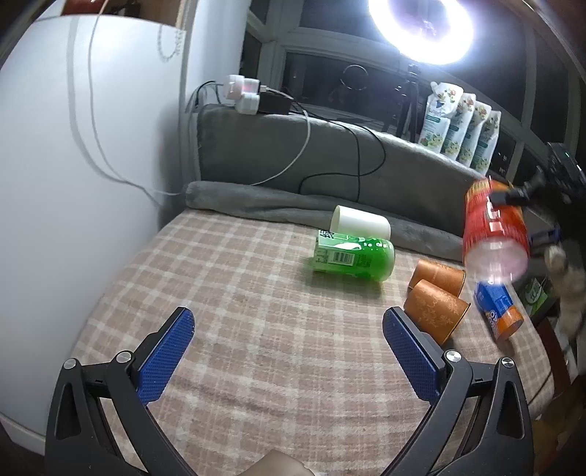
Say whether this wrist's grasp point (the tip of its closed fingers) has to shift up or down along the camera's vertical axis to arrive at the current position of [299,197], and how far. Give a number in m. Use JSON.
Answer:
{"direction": "up", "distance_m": 0.123}

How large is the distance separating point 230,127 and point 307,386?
44.2 centimetres

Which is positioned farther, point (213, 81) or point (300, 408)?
point (213, 81)

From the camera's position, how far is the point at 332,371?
0.21m

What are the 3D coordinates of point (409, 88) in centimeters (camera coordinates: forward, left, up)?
(36.8, -27.4, 35.2)

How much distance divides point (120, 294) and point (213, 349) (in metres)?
0.16

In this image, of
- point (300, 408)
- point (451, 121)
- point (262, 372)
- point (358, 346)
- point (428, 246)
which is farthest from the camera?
point (451, 121)

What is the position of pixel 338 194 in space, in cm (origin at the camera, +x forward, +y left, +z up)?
(43.9, -10.0, 9.8)

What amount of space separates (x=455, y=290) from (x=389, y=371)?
159 millimetres

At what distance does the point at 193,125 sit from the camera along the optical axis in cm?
39.3

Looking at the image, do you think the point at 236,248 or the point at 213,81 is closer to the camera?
the point at 236,248

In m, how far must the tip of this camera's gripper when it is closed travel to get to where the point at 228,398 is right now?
0.14

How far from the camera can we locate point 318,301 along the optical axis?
11.66 inches

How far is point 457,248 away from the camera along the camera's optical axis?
393mm

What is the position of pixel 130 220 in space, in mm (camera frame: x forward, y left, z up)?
(337, 288, 42)

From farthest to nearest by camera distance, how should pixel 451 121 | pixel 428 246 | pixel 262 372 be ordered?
pixel 451 121 > pixel 428 246 > pixel 262 372

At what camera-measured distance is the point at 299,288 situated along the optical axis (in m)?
0.31

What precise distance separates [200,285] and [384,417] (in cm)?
27.8

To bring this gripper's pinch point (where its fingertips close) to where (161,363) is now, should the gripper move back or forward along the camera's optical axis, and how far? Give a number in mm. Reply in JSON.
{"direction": "back", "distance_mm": 61}

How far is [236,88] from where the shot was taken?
333mm

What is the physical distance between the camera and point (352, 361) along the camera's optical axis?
225 millimetres

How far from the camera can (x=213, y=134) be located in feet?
1.33

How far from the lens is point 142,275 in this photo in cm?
27.8

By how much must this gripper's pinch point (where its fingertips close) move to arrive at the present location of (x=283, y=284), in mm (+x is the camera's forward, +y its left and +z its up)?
(181, 7, -22)

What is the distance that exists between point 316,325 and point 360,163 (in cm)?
30.1

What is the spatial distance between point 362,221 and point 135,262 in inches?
14.64

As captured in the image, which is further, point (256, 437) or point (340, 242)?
point (340, 242)
